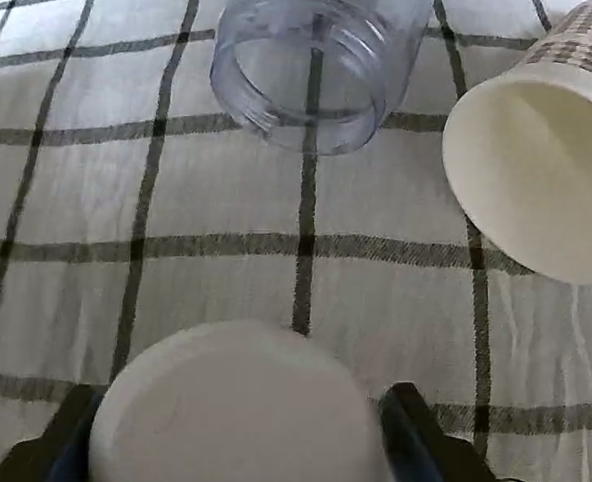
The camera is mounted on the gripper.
From the lens, the surface at (280,244) is about 6.8 in away.
The surface at (567,89) sits 4.2 in from the camera.
The camera's distance to the surface at (338,290) comes out to 6.5 in.
From the viewpoint of this photo, the surface at (447,210) is 6.8 in away.
Measured from the camera, the surface at (443,319) is 6.2 in away.
The camera is separated from the surface at (464,190) by 6.3 in.
In this image, the depth of the surface at (215,63) is roughly 6.0 in.
The actual distance between the surface at (464,190) and the surface at (338,290) is close to 2.1 in.
